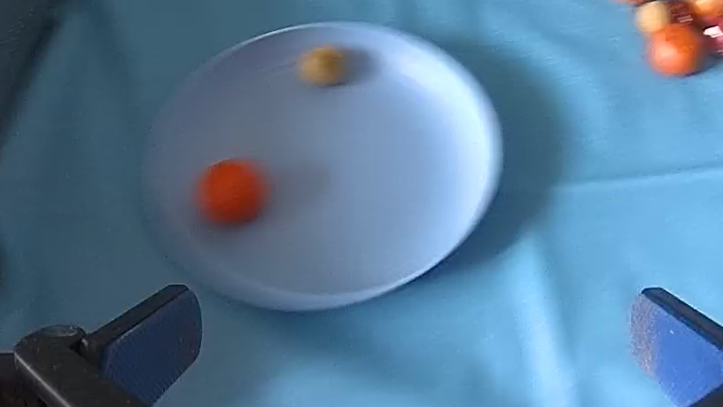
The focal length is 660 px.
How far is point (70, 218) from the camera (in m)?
0.353
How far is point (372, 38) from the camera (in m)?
0.425
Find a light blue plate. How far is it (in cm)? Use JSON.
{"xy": [382, 168], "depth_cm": 38.4}
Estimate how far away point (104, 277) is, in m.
0.331
